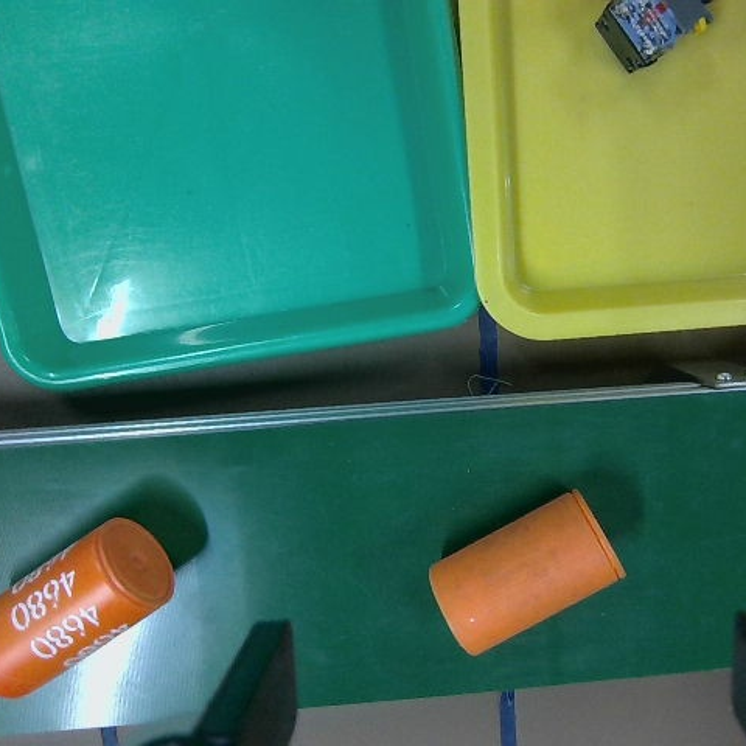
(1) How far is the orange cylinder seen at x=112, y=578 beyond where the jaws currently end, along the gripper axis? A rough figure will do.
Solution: Still 6 inches.
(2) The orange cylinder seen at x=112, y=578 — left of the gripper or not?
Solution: Yep.
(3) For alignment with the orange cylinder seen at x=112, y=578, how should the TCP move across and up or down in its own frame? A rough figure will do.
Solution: The gripper should go 6 inches to the left and 2 inches down.
